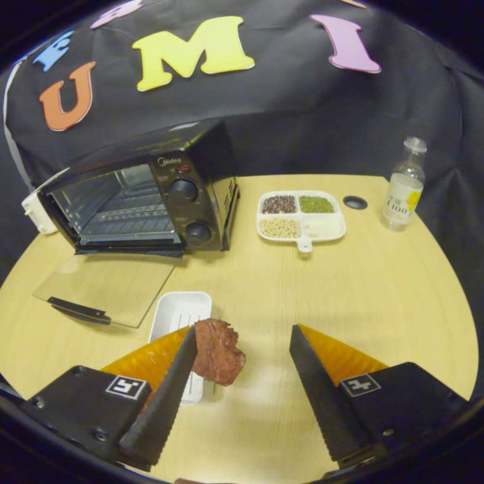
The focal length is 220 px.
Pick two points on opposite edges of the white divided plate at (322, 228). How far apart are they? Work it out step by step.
True size ≈ 16.2 cm
Edges: (255, 221), (345, 221)
Apparent size = 345 − 255 = 90 px
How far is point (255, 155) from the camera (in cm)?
58.3
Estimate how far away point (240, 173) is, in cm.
62.7
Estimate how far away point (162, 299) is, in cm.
24.2
